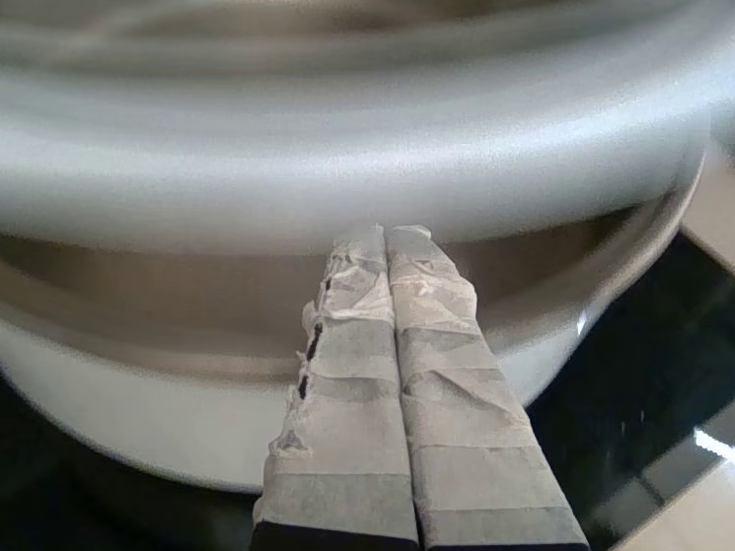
**Question:** How much extra depth does the surface at (159, 452) have over the surface at (210, 346) (cm)?
**Answer:** The surface at (159, 452) is 6 centimetres farther back.

**Question:** The surface at (27, 333): more than 30 centimetres from the lens or not?
**Answer:** no

**Question:** What distance is the surface at (11, 4) from the camera at (cm)?
**Answer:** Around 31 centimetres.

**Question:** Which one is farther, camera-wise: the surface at (292, 15) or the surface at (618, 514)?
**Answer:** The surface at (292, 15), by depth.

**Question:** What distance separates the surface at (257, 406) from the camera (cm)?
**Answer:** It's roughly 18 centimetres from the lens.

